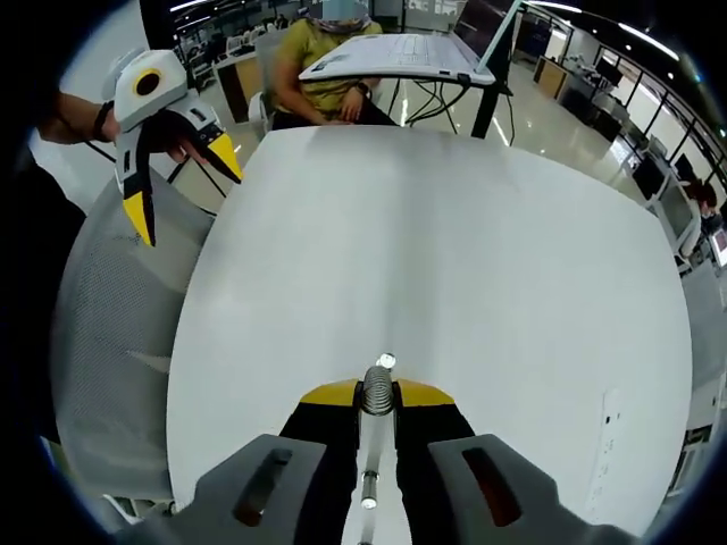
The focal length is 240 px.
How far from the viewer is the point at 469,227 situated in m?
0.279

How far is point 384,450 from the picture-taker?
0.591 feet

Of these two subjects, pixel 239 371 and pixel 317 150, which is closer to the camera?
pixel 239 371

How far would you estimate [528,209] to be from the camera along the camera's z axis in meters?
0.297

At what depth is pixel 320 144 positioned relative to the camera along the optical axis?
0.352 metres

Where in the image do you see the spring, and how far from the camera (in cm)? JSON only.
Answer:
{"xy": [377, 393], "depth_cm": 10.6}

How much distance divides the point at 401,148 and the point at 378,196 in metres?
0.120

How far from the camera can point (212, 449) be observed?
0.167m

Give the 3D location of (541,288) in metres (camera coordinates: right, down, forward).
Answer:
(0.206, 0.014, 0.245)

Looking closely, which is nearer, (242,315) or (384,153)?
(242,315)

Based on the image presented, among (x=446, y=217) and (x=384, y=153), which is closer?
(x=446, y=217)

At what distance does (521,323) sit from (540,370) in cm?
6.0

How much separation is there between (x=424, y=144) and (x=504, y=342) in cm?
32.2

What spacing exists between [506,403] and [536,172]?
39.2 cm

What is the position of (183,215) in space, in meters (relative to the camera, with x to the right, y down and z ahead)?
(-0.273, -0.090, 0.258)

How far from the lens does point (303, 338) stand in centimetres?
22.4

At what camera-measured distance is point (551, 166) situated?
1.156 ft

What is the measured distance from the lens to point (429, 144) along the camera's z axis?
35.1cm
